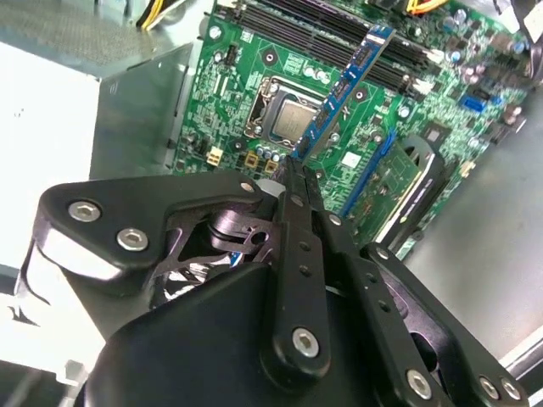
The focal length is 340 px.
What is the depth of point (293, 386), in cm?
6.1
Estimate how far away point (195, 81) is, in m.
0.26
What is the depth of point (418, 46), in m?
0.22
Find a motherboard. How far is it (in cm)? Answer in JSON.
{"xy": [445, 88], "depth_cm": 25.7}
